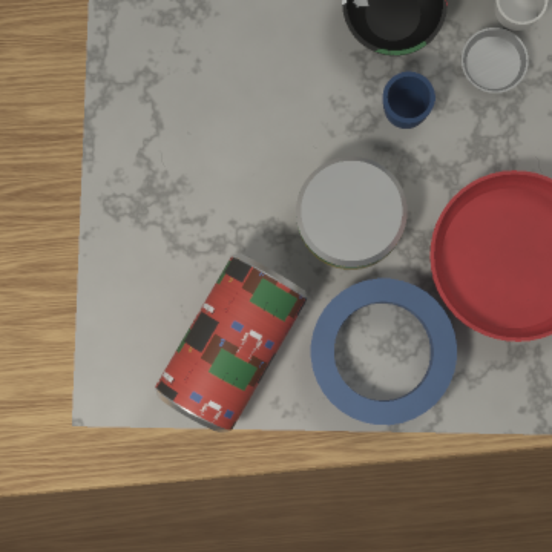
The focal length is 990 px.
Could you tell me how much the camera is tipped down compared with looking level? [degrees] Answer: 84
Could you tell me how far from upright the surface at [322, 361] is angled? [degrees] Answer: 90
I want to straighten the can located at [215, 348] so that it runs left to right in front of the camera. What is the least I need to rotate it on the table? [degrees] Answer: 60
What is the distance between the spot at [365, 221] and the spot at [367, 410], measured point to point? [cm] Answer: 14.3
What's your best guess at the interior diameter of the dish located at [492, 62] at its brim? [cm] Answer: 5.0
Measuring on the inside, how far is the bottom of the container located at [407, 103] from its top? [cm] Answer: 2.8
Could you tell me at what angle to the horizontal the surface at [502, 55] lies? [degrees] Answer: 0
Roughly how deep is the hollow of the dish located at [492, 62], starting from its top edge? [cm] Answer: 0.6
